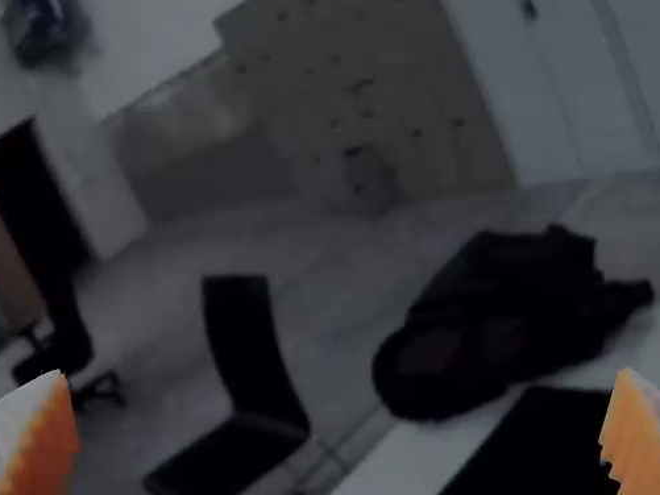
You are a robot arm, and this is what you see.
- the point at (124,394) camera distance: 445 centimeters
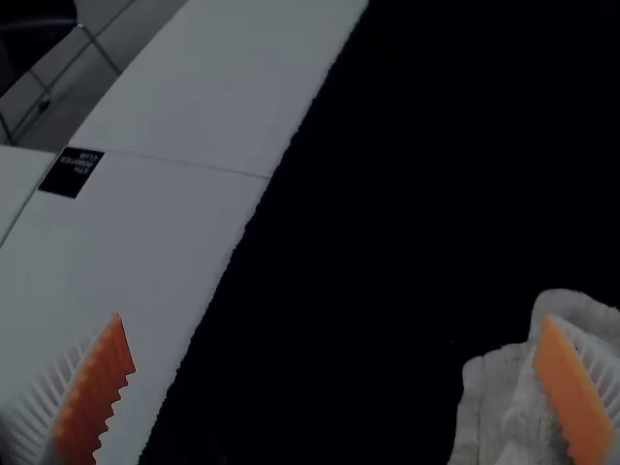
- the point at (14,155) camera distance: 40 centimeters
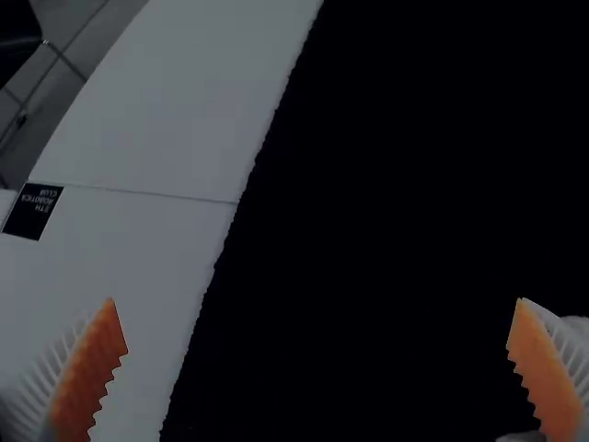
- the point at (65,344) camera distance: 10 centimeters
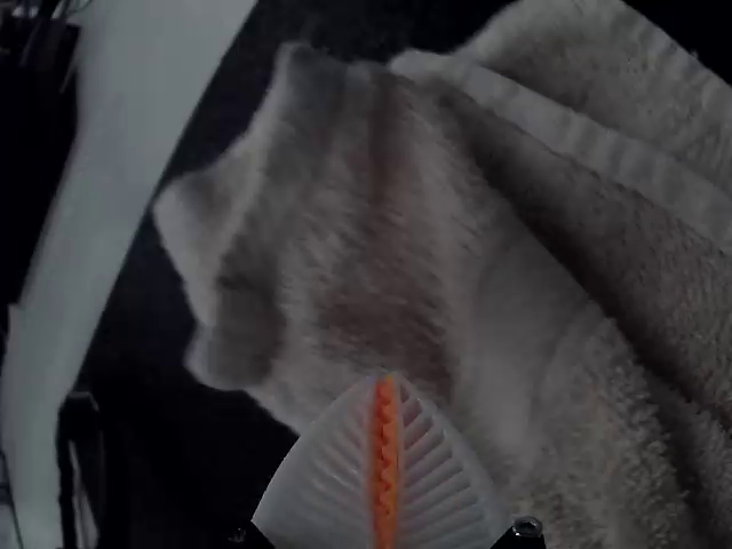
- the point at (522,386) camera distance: 13 centimeters
